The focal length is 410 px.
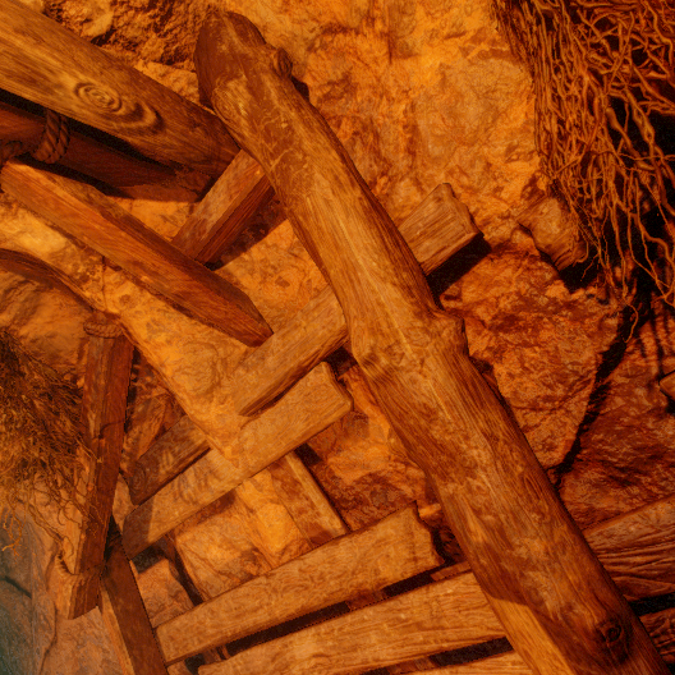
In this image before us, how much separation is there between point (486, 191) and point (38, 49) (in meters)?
1.52

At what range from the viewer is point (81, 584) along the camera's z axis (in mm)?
2403

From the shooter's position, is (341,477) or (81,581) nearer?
(341,477)

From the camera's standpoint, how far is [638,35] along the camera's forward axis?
1.05 m

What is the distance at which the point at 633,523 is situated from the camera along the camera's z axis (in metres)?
1.21

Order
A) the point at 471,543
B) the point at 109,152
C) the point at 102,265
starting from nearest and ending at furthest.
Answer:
the point at 471,543 < the point at 109,152 < the point at 102,265

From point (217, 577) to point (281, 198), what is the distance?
7.51 feet

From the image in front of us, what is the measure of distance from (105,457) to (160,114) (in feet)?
5.88

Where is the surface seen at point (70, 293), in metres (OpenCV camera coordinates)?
(-1.53, -0.25, 2.45)

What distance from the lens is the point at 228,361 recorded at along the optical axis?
86.4 inches

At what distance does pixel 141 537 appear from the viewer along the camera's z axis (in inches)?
103

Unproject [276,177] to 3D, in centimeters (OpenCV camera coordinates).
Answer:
(-24, -65, 171)

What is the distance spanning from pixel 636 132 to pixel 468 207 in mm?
547

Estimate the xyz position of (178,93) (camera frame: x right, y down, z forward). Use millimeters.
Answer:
(-697, -1067, 1896)

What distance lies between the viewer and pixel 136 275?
195 cm

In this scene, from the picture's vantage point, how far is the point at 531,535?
3.68 ft

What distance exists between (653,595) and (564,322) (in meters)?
0.92

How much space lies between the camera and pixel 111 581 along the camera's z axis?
2.57m

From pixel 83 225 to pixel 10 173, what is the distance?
0.93 feet

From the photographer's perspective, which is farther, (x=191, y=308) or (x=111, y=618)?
(x=111, y=618)

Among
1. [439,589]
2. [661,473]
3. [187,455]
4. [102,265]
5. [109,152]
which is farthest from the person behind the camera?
[187,455]

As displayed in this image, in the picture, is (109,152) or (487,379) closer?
(487,379)

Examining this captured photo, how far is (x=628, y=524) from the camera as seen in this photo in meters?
1.22
